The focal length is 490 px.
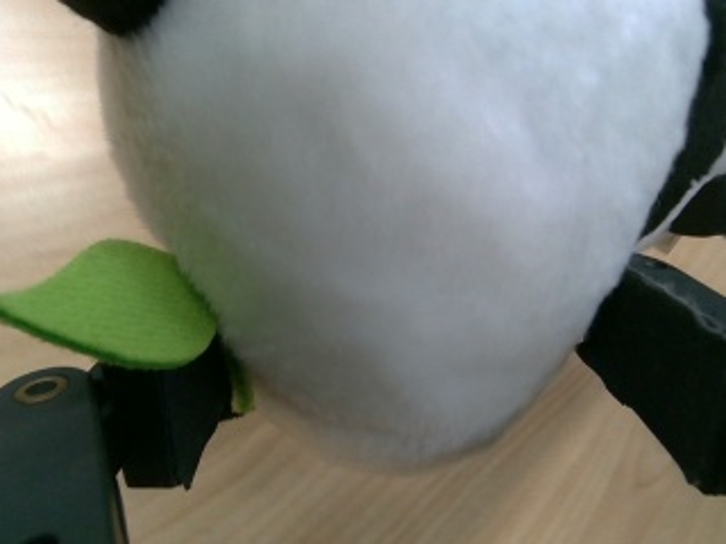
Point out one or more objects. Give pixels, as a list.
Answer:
- green felt leaf [112, 304]

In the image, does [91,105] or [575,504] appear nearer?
[575,504]

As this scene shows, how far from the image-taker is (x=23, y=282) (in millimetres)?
185

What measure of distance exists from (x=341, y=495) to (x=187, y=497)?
0.053 metres

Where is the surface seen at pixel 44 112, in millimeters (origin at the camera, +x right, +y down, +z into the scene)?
(-160, -81, 247)

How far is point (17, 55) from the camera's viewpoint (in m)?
0.268

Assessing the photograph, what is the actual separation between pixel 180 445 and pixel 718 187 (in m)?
0.169

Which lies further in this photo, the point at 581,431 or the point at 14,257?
the point at 581,431

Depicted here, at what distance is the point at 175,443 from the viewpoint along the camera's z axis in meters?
0.074

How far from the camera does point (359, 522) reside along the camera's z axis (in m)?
0.172

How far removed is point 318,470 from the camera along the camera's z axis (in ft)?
0.587

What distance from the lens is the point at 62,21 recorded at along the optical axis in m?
0.303

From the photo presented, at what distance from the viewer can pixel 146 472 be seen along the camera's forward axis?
0.075 m

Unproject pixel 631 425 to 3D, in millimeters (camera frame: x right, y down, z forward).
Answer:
(140, 80, 253)

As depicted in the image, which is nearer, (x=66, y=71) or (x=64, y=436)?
(x=64, y=436)

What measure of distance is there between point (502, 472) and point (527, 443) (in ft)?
0.076

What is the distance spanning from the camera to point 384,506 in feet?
0.587

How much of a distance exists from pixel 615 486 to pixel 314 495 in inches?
5.69
